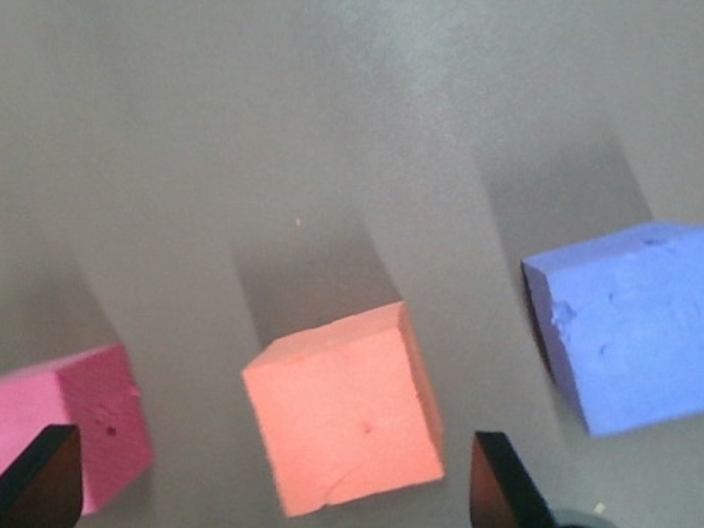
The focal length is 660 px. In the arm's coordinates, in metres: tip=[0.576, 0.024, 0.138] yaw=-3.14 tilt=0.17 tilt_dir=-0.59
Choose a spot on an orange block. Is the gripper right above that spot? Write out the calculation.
Orange block: at (345, 407)
Spot straight below the gripper: (325, 383)
Offset right in the picture ~ 0.008 m
Offset up in the picture ~ -0.009 m
Picture right, in the arm's axes = (cos(yaw), sin(yaw)) = (cos(-3.14), sin(-3.14)) = (-1.000, -0.002)
Picture up, in the arm's axes = (-sin(yaw), cos(yaw)) = (0.002, -1.000)
Move = offset right * picture right + offset up * picture up = 0.008 * (-1.000, -0.002) + (-0.009) * (0.002, -1.000) = (-0.008, 0.009) m
New position = tip + move = (0.576, 0.024) + (-0.008, 0.009) = (0.568, 0.033) m
Distance to move = sqrt((-0.008)**2 + 0.009**2) = 0.012 m
Lined up (within 0.02 m)? 0.012 < 0.02, so yes
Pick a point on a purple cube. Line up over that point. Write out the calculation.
Purple cube: at (643, 326)
Spot straight below the gripper: (325, 383)
Offset right in the picture ~ 0.114 m
Offset up in the picture ~ 0.023 m
Picture right, in the arm's axes = (cos(yaw), sin(yaw)) = (cos(-3.14), sin(-3.14)) = (-1.000, -0.002)
Picture up, in the arm's axes = (-sin(yaw), cos(yaw)) = (0.002, -1.000)
Move = offset right * picture right + offset up * picture up = 0.114 * (-1.000, -0.002) + 0.023 * (0.002, -1.000) = (-0.114, -0.023) m
New position = tip + move = (0.576, 0.024) + (-0.114, -0.023) = (0.462, 0.001) m
Distance to move = sqrt((-0.114)**2 + (-0.023)**2) = 0.116 m
Already lined up (within 0.02 m)? 0.116 >= 0.02, so no
